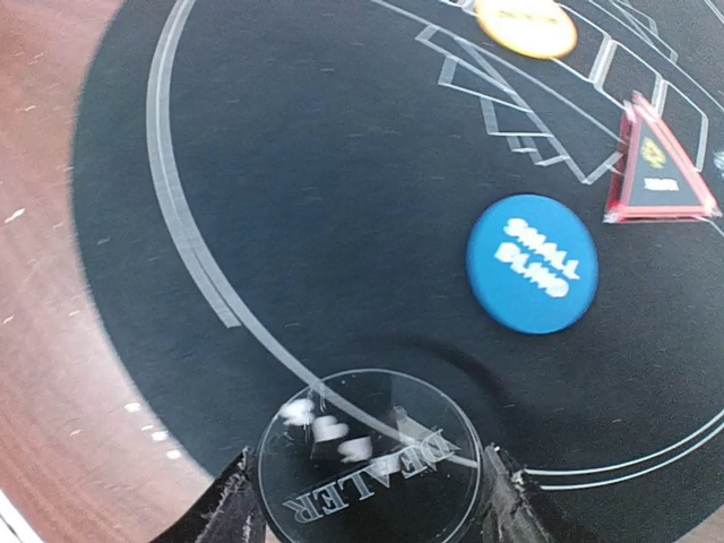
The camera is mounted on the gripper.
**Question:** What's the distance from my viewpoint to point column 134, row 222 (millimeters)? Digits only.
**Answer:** 129

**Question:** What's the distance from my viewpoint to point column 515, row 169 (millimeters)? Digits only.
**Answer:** 133

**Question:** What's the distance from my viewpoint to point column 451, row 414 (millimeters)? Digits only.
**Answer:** 95

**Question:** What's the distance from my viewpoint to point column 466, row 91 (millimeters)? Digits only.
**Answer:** 139

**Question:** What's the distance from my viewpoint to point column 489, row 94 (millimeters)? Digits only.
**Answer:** 139

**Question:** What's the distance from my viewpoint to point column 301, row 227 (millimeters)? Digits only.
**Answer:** 129

